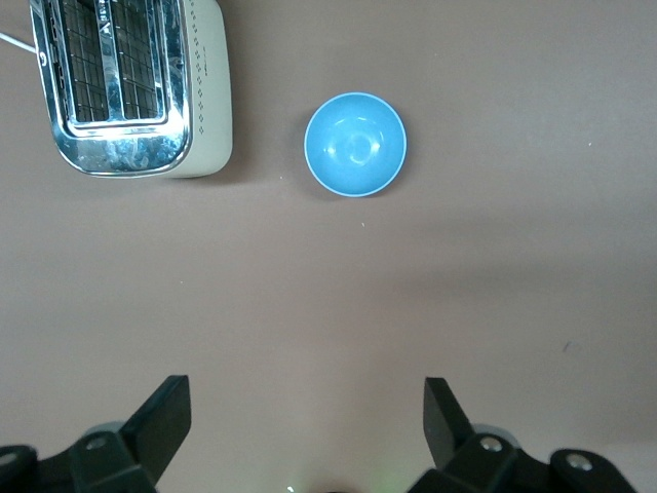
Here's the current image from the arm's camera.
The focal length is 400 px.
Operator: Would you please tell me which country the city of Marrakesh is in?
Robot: Morocco
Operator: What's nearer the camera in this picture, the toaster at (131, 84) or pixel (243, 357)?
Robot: The toaster at (131, 84), it seems.
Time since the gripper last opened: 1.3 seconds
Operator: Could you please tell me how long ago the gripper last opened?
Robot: 1.3 seconds
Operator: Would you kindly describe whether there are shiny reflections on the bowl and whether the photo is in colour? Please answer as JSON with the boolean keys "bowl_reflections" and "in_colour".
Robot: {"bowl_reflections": true, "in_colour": true}
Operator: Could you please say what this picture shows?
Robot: A view from above of a white and chrome toaster and a small blue bowl on a plain greyish-beige surface, with black gripper fingers at the bottom edge.
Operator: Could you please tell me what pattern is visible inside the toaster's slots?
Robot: A wire grid pattern
